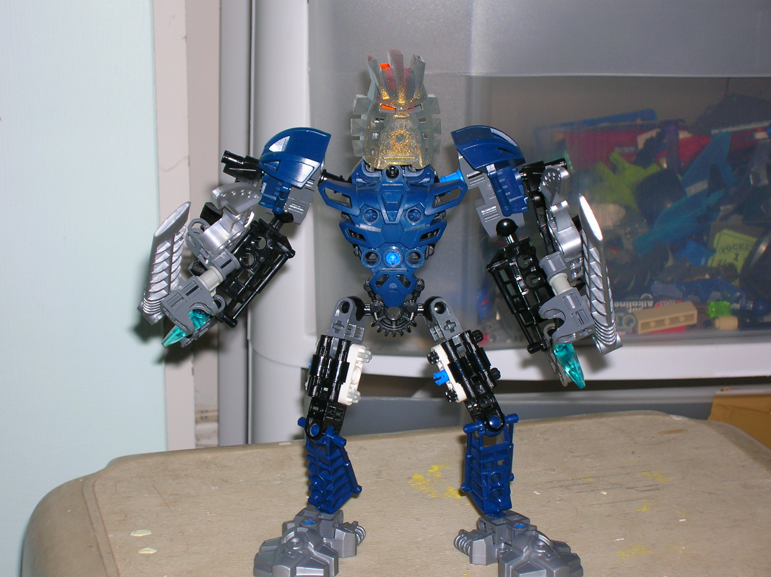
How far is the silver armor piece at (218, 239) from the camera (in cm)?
70.8
